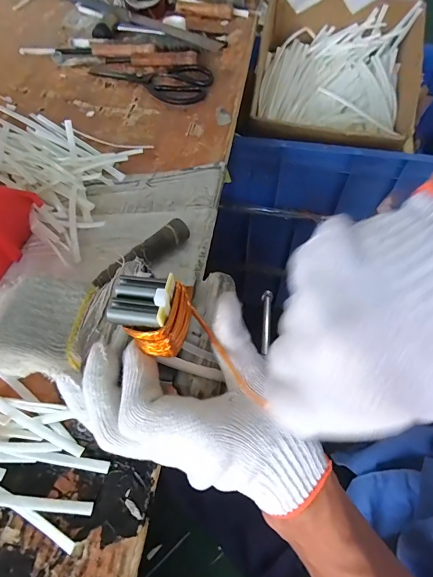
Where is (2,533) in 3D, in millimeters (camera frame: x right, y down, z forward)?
(-182, 208, 303)

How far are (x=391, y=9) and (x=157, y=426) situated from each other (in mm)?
1025

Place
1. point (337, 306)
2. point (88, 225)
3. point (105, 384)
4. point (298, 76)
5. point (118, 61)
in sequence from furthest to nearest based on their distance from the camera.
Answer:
point (298, 76) > point (118, 61) > point (88, 225) > point (105, 384) > point (337, 306)

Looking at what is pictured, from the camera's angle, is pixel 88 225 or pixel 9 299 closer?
pixel 9 299

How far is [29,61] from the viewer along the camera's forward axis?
716mm

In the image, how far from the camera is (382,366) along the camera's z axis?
0.441 feet

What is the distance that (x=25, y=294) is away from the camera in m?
0.290

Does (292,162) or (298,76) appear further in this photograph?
(298,76)

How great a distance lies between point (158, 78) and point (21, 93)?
0.854 feet

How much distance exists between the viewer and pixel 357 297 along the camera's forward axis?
144 mm

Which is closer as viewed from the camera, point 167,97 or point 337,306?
point 337,306

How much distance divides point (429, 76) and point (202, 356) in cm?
106.3

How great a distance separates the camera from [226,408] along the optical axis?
213 millimetres

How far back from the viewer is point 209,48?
0.715m

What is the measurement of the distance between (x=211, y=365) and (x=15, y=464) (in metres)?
0.222

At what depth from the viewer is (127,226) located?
1.566 feet

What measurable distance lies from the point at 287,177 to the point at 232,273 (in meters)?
0.395

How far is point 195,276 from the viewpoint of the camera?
435mm

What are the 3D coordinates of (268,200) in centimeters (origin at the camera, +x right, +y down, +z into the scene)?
(12.1, -20.4, 83.1)

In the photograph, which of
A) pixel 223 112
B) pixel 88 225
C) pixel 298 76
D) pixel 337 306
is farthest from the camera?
pixel 298 76

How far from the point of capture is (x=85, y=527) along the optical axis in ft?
0.995

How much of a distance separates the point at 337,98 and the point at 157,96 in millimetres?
444

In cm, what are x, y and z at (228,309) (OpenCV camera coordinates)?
(0.7, 1.3, 23.0)
